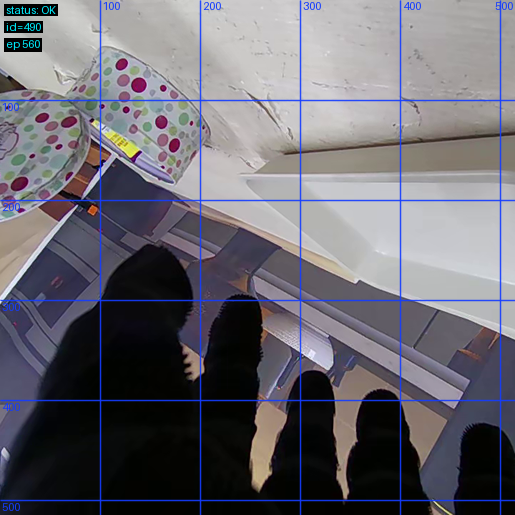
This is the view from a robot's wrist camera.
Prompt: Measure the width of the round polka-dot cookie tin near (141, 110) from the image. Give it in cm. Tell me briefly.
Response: Approximately 6.6 cm.

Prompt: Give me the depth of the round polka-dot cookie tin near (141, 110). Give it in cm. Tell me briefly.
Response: About 36.2 cm.

